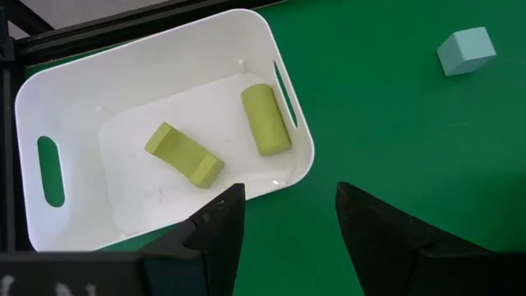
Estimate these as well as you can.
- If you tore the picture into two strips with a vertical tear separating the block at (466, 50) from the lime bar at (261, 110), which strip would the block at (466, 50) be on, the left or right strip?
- right
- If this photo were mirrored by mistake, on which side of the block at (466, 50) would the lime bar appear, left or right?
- right
